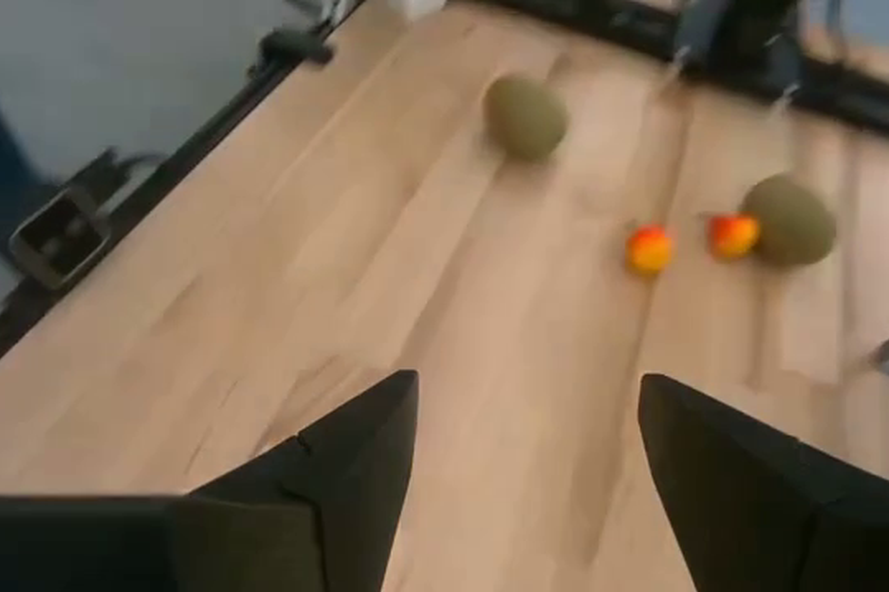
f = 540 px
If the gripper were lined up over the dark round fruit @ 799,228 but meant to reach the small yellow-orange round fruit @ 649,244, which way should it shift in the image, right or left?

left

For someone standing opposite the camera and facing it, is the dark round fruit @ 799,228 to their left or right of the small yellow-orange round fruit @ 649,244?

left

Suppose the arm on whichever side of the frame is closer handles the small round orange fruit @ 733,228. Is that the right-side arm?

yes

